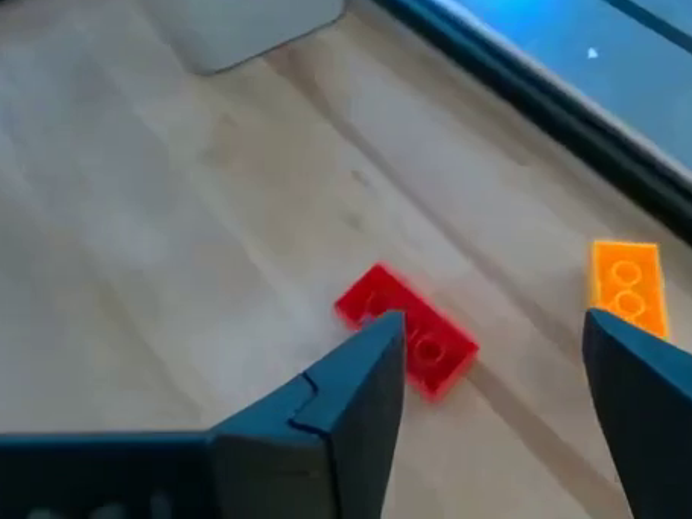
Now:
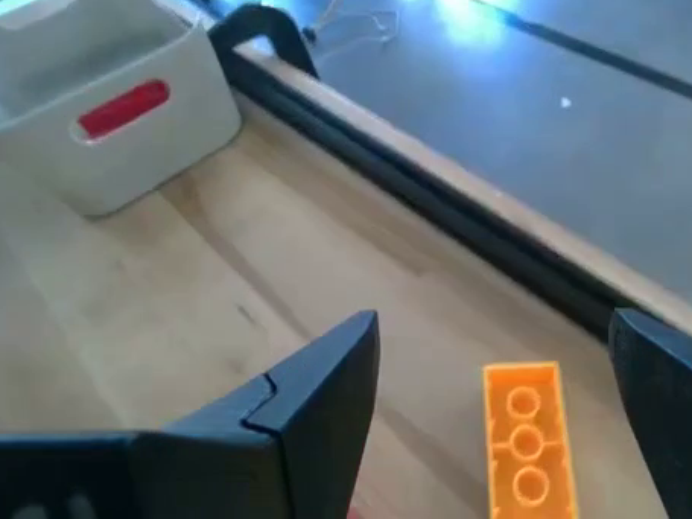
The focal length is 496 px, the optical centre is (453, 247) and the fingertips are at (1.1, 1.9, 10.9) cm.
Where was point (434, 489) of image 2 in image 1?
[536, 338]
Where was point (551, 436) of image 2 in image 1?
[650, 301]
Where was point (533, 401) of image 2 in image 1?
[634, 272]
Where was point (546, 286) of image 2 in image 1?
[640, 185]
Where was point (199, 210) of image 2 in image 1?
[309, 82]
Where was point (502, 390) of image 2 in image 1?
[608, 261]
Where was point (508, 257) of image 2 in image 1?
[610, 158]
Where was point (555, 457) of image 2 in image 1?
[654, 317]
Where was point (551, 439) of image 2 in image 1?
[650, 303]
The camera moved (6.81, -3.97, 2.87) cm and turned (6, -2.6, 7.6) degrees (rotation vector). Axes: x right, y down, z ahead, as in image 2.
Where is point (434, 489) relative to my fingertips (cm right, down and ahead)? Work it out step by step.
Match in image 1: (536, 338)
Lens distortion: small
Corrected for the turn = (536, 338) rotated by (-6, 2.6, -7.6) degrees = (577, 380)
Disparity in x = 577 - 434 = 143 px
Pixels from centre = 577 - 453 = 124 px
Depth = (focal length * move right - pixels from centre * move ahead) / disparity = (496 * 6.81 - 124 * 2.87) / 143 = (3377.76 - 355.88) / 143 = 3021.88 / 143 = 21.1 cm
Right of the camera = (x - centre x) * depth / focal length = (434 - 453) * 21.1 / 496 = -0.8 cm
Down from the camera = (y - centre y) * depth / focal length = (489 - 247) * 21.1 / 496 = 10.3 cm
Offset = (right, down, depth) - fingertips = (-0.8, 10.3, 21.1) - (1.1, 1.9, 10.9) = (-1.9, 8.4, 10.2) cm
Between the fingers? no
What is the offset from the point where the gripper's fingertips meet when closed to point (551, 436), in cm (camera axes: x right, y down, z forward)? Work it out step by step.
Match in image 1: (650, 301)
Lens distortion: small
Corrected for the turn = (650, 301) rotated by (-6, 2.6, -7.6) degrees = (689, 327)
Disparity in x = 689 - 551 = 138 px
Pixels from centre = 689 - 453 = 236 px
Depth = (focal length * move right - pixels from centre * move ahead) / disparity = (496 * 6.81 - 236 * 2.87) / 138 = (3377.76 - 677.32) / 138 = 2700.44 / 138 = 19.6 cm
Right of the camera = (x - centre x) * depth / focal length = (551 - 453) * 19.6 / 496 = 3.9 cm
Down from the camera = (y - centre y) * depth / focal length = (436 - 247) * 19.6 / 496 = 7.5 cm
Offset = (right, down, depth) - fingertips = (3.9, 7.5, 19.6) - (1.1, 1.9, 10.9) = (2.8, 5.6, 8.7) cm
Between the fingers? no
